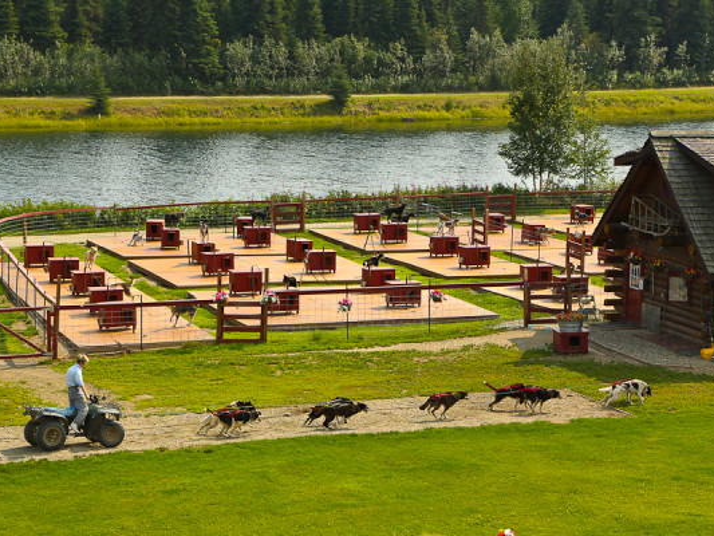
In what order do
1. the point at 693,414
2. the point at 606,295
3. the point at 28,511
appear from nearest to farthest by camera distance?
the point at 28,511 → the point at 693,414 → the point at 606,295

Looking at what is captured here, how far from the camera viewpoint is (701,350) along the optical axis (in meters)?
31.1

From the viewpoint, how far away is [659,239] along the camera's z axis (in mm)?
31799

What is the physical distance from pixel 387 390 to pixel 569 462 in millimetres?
6713

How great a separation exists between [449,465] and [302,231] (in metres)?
36.3

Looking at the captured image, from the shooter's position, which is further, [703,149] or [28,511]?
[703,149]

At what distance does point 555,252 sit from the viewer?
5038 centimetres

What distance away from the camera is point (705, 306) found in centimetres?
3154

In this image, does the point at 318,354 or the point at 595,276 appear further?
the point at 595,276

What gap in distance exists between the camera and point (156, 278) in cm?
4444

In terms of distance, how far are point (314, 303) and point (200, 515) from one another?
68.3ft

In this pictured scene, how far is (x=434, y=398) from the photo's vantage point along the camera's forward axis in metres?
24.8

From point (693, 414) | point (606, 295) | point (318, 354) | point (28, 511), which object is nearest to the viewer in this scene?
point (28, 511)

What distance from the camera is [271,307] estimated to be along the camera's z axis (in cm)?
3746

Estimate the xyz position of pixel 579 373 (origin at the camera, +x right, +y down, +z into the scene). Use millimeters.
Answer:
(5541, 2620, 29257)

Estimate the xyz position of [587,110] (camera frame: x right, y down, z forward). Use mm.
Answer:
(14336, -9794, 73058)

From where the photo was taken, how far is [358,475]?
20766 millimetres

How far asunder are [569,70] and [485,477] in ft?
169

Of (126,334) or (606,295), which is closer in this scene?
(126,334)

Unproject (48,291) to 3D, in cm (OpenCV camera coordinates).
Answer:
(-1072, 82, 4077)

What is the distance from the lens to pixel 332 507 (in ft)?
62.6

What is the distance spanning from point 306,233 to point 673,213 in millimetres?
27108

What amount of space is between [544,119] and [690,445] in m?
47.1
